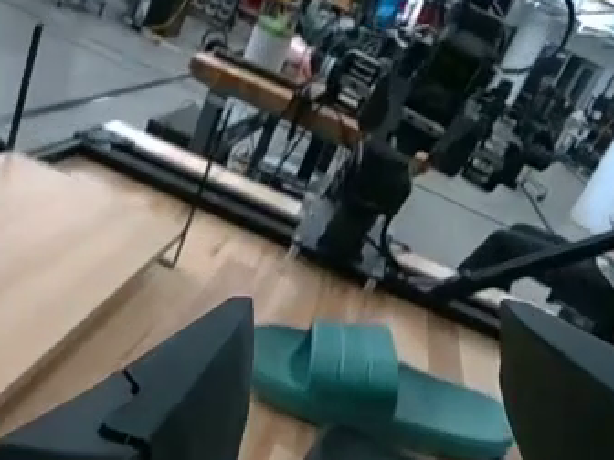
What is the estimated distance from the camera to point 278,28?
2.077 metres

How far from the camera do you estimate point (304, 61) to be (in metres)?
2.152

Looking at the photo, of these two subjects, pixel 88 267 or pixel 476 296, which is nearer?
pixel 88 267

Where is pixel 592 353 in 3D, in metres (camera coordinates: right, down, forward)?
(0.039, 0.017, 0.080)

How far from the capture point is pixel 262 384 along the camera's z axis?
499mm

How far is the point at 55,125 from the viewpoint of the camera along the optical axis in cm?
315.7

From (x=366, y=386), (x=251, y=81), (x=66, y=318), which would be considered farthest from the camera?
(x=251, y=81)

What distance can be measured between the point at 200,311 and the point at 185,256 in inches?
4.20

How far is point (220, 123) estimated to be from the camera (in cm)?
192.3

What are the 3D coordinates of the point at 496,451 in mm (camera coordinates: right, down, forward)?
(167, 196, 515)

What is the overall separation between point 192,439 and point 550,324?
0.056 meters

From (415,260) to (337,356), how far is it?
1.235ft

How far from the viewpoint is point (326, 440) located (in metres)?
0.441

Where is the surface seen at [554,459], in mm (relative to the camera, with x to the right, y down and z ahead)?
(35, 33, 83)

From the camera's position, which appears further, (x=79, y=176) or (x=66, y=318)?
(x=79, y=176)

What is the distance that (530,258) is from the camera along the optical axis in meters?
0.765

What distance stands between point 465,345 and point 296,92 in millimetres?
1338

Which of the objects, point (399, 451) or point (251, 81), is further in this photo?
point (251, 81)

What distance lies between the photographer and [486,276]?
786 millimetres

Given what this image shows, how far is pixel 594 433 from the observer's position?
0.238 feet

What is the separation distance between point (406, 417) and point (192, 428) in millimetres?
468

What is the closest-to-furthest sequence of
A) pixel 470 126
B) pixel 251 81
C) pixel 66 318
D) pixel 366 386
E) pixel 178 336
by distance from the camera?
pixel 178 336 < pixel 66 318 < pixel 366 386 < pixel 470 126 < pixel 251 81

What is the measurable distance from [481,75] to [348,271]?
317 mm
